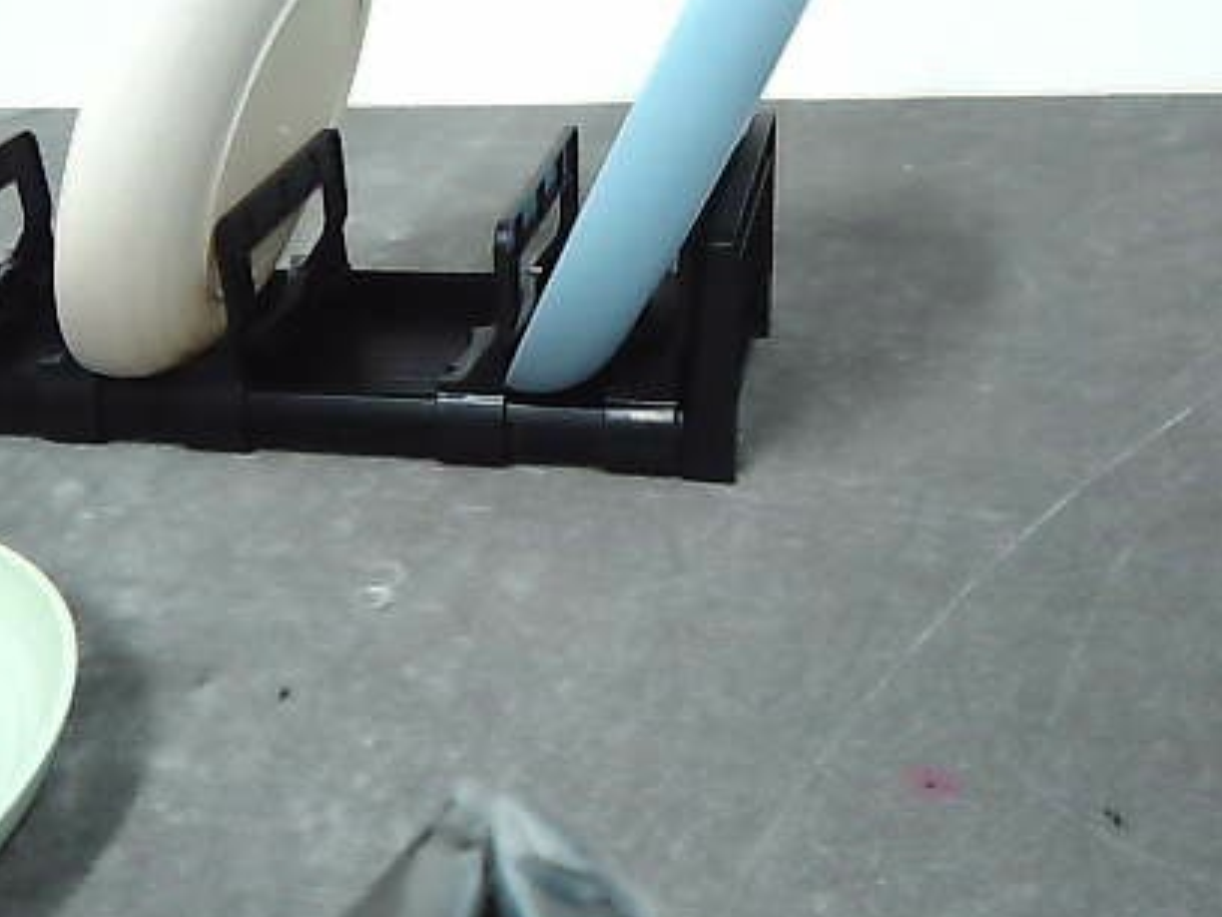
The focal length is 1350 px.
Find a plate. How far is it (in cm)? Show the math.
Position in the image: (690, 115)
Edge pixels: (640, 97), (736, 146)
Span in the image = √((736 - 640)² + (146 - 97)²) = 108 px
Actual span ≈ 2.8 cm
Depth = focal length · actual span / span in the image = 1350 · 2.8 / 108 = 35.0 cm
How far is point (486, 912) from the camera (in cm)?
11.2
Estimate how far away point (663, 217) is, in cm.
35.2
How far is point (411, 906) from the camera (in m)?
0.104
